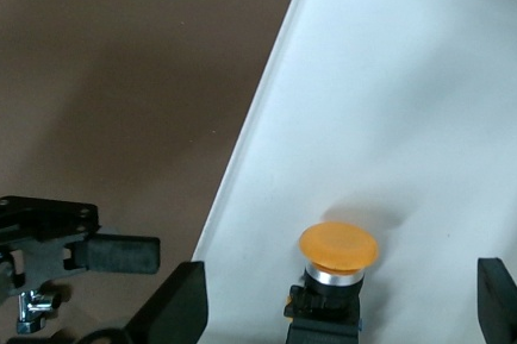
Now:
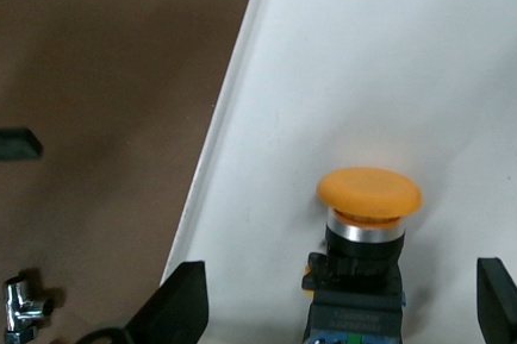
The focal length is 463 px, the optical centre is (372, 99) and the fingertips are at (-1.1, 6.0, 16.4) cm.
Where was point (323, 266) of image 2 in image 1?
[301, 297]
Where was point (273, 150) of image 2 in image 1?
[267, 204]
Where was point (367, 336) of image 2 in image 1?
out of view
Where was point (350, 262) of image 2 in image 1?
[321, 298]
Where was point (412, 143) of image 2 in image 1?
[374, 206]
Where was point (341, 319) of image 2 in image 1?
[311, 340]
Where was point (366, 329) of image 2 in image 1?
out of view
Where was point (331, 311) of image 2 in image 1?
[305, 333]
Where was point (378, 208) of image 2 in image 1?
[343, 261]
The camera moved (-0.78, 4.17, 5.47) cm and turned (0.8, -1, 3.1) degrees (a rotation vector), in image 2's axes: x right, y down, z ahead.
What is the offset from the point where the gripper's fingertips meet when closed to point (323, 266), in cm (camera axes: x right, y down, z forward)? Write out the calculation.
Same point in image 1: (301, 297)
Lens distortion: small
Without the rotation = (301, 297) rotated by (-0.8, 1, -3.1) degrees = (320, 308)
Disparity in y = 308 - 266 = 42 px
Pixels from centre = 308 - 99 = 209 px
Depth = (focal length * move down - pixels from centre * move ahead) / disparity = (463 * 4.17 - 209 * 5.47) / 42 = (1930.71 - 1143.23) / 42 = 787.48 / 42 = 18.7 cm
Right of the camera = (x - centre x) * depth / focal length = (323 - 372) * 18.7 / 463 = -2.0 cm
Down from the camera = (y - centre y) * depth / focal length = (266 - 99) * 18.7 / 463 = 6.7 cm
Offset = (right, down, depth) - fingertips = (-2.0, 6.7, 18.7) - (-1.1, 6.0, 16.4) = (-0.9, 0.7, 2.3) cm
Between the fingers? no
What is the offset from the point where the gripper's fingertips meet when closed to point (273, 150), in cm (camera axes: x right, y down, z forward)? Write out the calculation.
Same point in image 1: (267, 204)
Lens distortion: small
Without the rotation = (267, 204) rotated by (-0.8, 1, -3.1) degrees = (281, 216)
Disparity in y = 216 - 150 = 66 px
Pixels from centre = 216 - 99 = 117 px
Depth = (focal length * move down - pixels from centre * move ahead) / disparity = (463 * 4.17 - 117 * 5.47) / 66 = (1930.71 - 639.99) / 66 = 1290.72 / 66 = 19.6 cm
Right of the camera = (x - centre x) * depth / focal length = (273 - 372) * 19.6 / 463 = -4.2 cm
Down from the camera = (y - centre y) * depth / focal length = (150 - 99) * 19.6 / 463 = 2.2 cm
Offset = (right, down, depth) - fingertips = (-4.2, 2.2, 19.6) - (-1.1, 6.0, 16.4) = (-3.1, -3.8, 3.2) cm
Between the fingers? no
